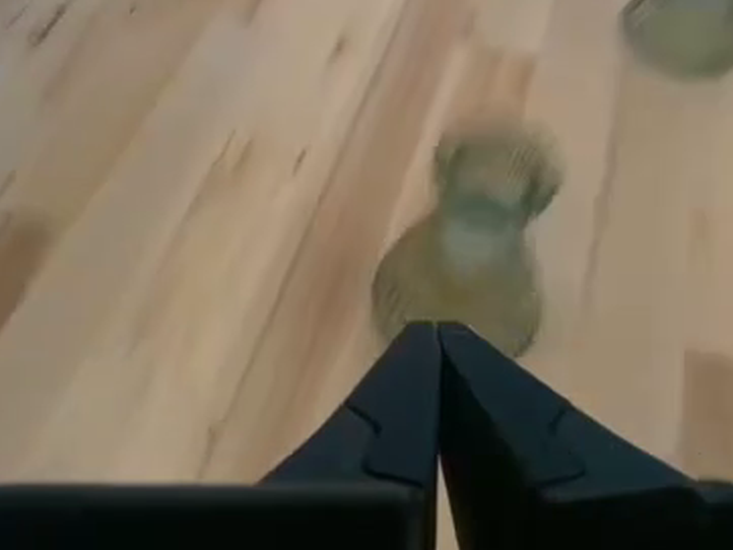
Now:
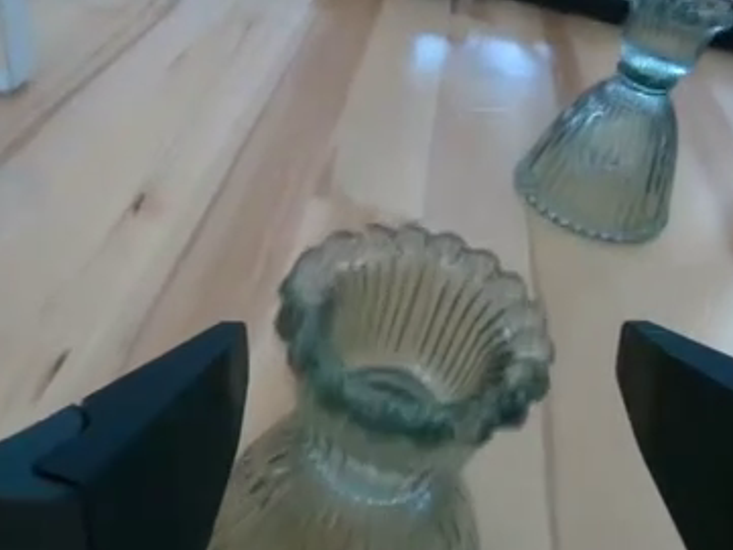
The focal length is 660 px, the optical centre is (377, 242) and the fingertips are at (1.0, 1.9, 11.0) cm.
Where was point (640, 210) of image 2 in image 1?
[716, 51]
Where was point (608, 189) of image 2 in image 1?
[690, 35]
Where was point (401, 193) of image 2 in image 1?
[526, 33]
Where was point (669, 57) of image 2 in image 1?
out of view
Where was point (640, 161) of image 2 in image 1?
[718, 13]
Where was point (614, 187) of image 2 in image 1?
[695, 34]
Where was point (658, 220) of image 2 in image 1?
[731, 59]
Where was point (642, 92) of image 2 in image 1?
out of view
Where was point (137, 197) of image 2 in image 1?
[339, 43]
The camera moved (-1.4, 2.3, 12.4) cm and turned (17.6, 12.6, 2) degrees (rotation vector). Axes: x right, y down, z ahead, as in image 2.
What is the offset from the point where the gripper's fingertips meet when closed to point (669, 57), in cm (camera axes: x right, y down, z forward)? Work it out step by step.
Same point in image 1: out of view, so can't triangulate
Depth ≈ 26.3 cm
Right of the camera = (x - centre x) × depth / focal length = (669 - 377) × 26.3 / 660 = 11.6 cm
Down from the camera = (y - centre y) × depth / focal length = (57 - 242) × 26.3 / 660 = -7.4 cm
From the fingertips = (right, down, depth) - fingertips = (11.6, -7.4, 26.3) - (1.0, 1.9, 11.0) = (10.6, -9.3, 15.3) cm
Is that point where the fingertips would close? no
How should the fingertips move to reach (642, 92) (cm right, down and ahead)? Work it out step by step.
Same point in image 1: out of view, so can't triangulate
Depth ≈ 27.6 cm
Right of the camera = (x - centre x) × depth / focal length = (642 - 377) × 27.6 / 660 = 11.1 cm
Down from the camera = (y - centre y) × depth / focal length = (92 - 242) × 27.6 / 660 = -6.3 cm
From the fingertips = (right, down, depth) - fingertips = (11.1, -6.3, 27.6) - (1.0, 1.9, 11.0) = (10.1, -8.2, 16.6) cm
Is that point where the fingertips would close? no
